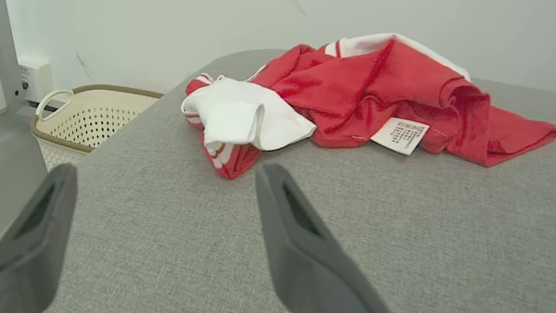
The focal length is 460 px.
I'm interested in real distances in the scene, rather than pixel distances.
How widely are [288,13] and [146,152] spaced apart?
454 mm

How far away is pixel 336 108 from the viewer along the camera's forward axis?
0.366 meters

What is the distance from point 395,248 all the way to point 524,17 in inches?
20.02

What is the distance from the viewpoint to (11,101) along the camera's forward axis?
2.888 ft

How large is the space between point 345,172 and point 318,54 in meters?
0.125

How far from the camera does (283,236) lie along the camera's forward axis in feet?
0.291

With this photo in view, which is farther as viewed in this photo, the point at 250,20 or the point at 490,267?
the point at 250,20

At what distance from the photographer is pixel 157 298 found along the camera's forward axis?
24.7 cm

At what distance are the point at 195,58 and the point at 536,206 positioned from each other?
1.995ft

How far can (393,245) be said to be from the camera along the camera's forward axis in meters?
0.288

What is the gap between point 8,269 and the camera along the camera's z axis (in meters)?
0.069

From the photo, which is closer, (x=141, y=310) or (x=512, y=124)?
(x=141, y=310)

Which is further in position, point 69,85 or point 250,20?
point 69,85

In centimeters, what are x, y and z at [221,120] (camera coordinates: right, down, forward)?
(-3.6, -2.2, 28.8)

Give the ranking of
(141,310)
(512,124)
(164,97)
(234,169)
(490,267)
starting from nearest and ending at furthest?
(141,310) → (490,267) → (234,169) → (512,124) → (164,97)

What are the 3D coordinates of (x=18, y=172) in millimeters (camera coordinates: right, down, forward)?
(-535, 38, 852)

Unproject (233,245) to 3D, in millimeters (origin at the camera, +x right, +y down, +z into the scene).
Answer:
(-27, 54, 276)

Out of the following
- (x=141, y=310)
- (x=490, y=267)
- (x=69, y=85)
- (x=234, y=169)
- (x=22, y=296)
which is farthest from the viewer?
(x=69, y=85)

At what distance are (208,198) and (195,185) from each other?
0.057 feet

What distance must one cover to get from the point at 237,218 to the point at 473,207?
14.5 centimetres

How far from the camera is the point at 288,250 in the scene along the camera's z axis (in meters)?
0.086

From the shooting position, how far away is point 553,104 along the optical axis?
1.541ft

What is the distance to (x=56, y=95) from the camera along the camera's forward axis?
862mm
